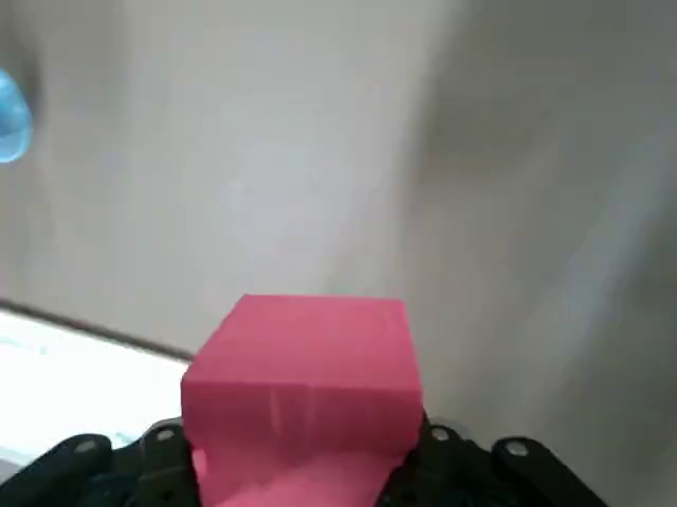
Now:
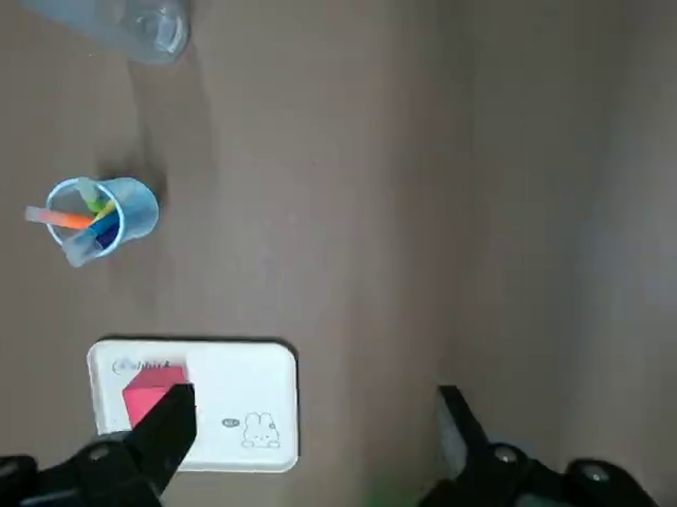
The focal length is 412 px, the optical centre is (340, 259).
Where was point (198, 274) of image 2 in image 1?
[95, 237]
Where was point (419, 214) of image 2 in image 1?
[472, 234]
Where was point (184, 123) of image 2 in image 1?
out of view
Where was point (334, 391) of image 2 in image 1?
hidden
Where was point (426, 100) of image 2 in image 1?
[557, 15]
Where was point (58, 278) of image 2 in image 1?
out of view
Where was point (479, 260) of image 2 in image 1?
[552, 332]
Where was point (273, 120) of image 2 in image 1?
out of view
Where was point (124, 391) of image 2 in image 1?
out of view
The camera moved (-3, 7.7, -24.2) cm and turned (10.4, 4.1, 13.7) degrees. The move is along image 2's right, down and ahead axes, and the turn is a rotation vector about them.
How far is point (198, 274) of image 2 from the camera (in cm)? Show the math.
Same point in image 1: (95, 237)
Lens distortion: small
Corrected for the turn = (95, 237) rotated by (-10.4, -4.1, -13.7) degrees = (59, 379)
Disparity in x = 59 - 198 = -139 px
Pixels from centre = 59 - 340 = -281 px
Depth = (focal length * move right - pixels from centre * move ahead) / disparity = (412 * (-3) - (-281) * (-24.2)) / (-139) = (-1236 - 6800.2) / (-139) = -8036.2 / (-139) = 57.8 cm
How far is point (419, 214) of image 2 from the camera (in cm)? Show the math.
Same point in image 1: (472, 234)
Lens distortion: small
Corrected for the turn = (472, 234) rotated by (-10.4, -4.1, -13.7) degrees = (440, 282)
Disparity in y = 282 - 214 = 68 px
Pixels from centre = 282 - 259 = 23 px
Depth = (focal length * move down - pixels from centre * move ahead) / disparity = (412 * 7.7 - 23 * (-24.2)) / 68 = (3172.4 - (-556.6)) / 68 = 3729 / 68 = 54.8 cm
